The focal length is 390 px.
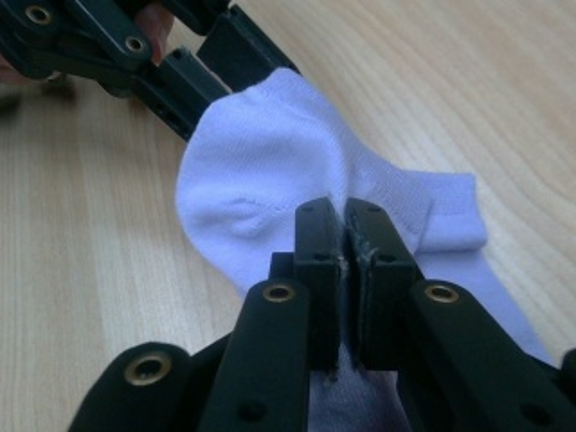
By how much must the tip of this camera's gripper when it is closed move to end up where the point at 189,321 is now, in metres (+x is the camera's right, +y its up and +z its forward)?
(-0.047, -0.031, 0.028)

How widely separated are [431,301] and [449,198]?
63 mm

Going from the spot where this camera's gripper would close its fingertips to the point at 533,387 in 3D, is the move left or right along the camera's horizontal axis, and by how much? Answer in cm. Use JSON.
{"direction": "right", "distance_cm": 1.9}

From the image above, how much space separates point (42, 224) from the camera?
0.170 m

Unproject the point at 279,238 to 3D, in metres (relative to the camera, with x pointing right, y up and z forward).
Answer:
(-0.002, -0.006, 0.101)

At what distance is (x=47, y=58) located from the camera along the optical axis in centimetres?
11.1

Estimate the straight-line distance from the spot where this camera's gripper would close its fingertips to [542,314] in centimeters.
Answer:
7.6

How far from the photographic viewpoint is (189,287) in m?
0.146

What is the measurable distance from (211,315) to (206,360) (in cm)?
7.7

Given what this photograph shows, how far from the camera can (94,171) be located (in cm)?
18.1

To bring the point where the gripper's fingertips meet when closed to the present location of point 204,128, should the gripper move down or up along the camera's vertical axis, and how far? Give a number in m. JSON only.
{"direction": "up", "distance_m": 0.028}

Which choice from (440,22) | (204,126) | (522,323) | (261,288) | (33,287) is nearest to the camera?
(261,288)

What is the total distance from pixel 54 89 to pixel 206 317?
0.162m

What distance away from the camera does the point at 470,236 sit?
0.114 m

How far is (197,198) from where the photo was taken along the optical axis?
3.99 inches

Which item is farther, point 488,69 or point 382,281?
point 488,69

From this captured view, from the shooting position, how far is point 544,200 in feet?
0.471

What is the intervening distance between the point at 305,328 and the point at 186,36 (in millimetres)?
206

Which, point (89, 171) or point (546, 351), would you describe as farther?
point (89, 171)

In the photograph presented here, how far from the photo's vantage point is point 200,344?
0.135 metres

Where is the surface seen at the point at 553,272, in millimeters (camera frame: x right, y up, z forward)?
(91, -19, 130)

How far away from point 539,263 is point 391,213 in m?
0.067

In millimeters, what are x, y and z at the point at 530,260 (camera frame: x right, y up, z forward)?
(84, -15, 133)

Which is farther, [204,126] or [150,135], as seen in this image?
[150,135]

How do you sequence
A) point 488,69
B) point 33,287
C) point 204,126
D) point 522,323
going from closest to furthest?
point 204,126 < point 522,323 < point 33,287 < point 488,69

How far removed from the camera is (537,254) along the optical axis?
134mm

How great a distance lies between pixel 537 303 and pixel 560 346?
1.4cm
